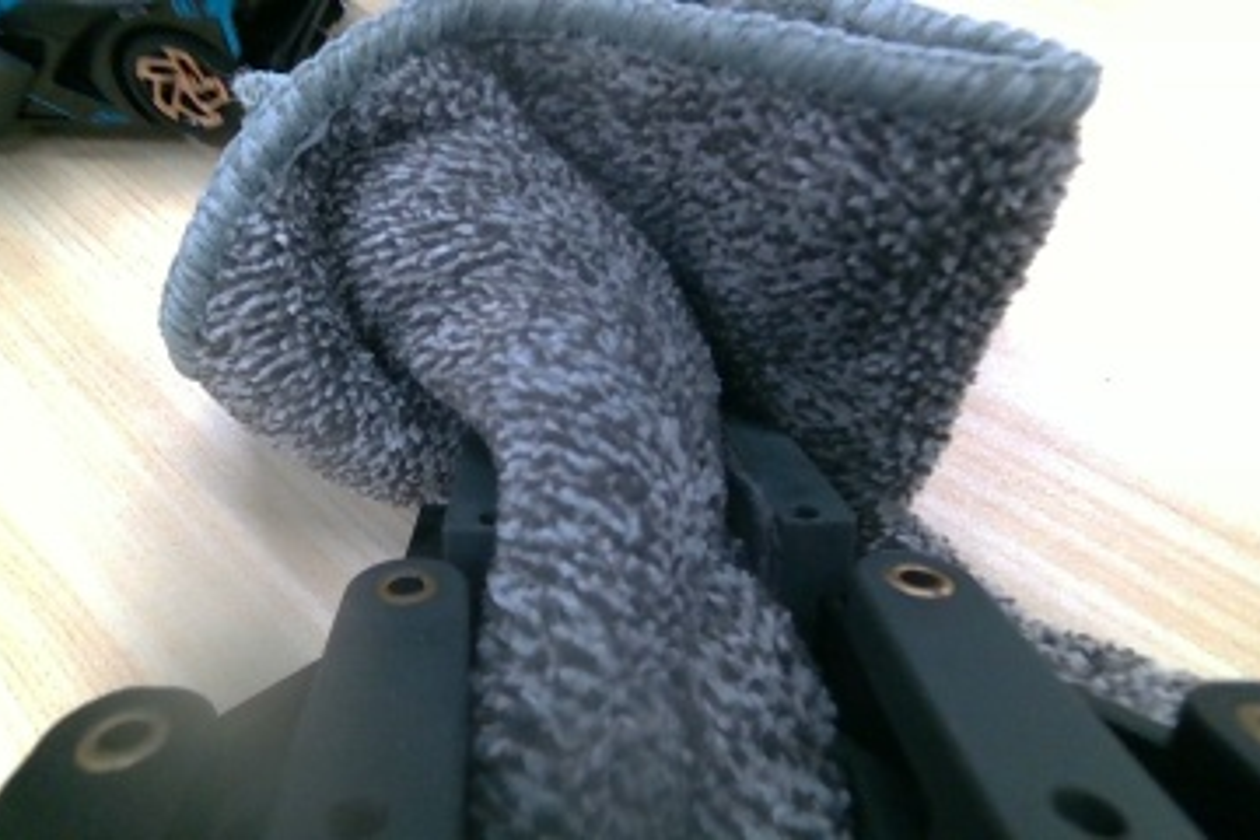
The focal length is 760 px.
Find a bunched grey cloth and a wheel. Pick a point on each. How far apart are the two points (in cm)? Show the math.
Bunched grey cloth: pixel (631, 351), depth ≈ 7.7 cm
Wheel: pixel (180, 71), depth ≈ 14.4 cm
Difference across the image ≈ 9.9 cm
Depth difference = 14.4 − 7.7 = 6.7 cm
Straight-line distance = √(difference across the image² + depth difference²) = √(9.9² + 6.7²) = 12.0 cm
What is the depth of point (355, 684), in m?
0.058
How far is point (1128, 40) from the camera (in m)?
0.176
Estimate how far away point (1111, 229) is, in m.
0.147
